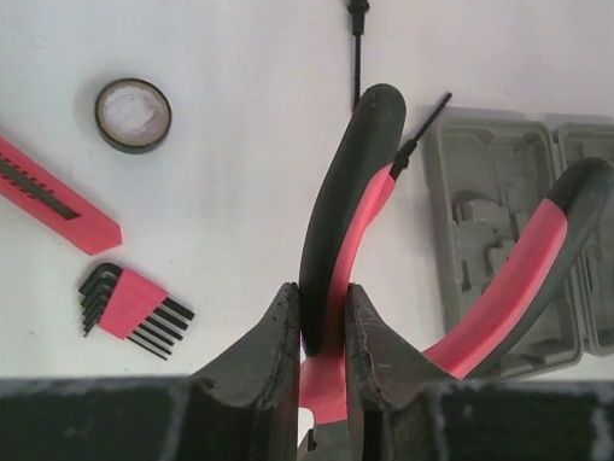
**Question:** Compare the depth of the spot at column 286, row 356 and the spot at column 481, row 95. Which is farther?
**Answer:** The spot at column 481, row 95

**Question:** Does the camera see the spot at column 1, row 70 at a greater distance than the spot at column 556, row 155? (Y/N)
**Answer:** N

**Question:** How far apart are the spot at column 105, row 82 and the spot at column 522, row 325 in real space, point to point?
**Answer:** Roughly 10.3 inches

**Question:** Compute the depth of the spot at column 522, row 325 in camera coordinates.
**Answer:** Roughly 5.3 inches

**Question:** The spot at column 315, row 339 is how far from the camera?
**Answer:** Roughly 5.1 inches

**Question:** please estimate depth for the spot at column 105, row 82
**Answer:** Roughly 11.2 inches

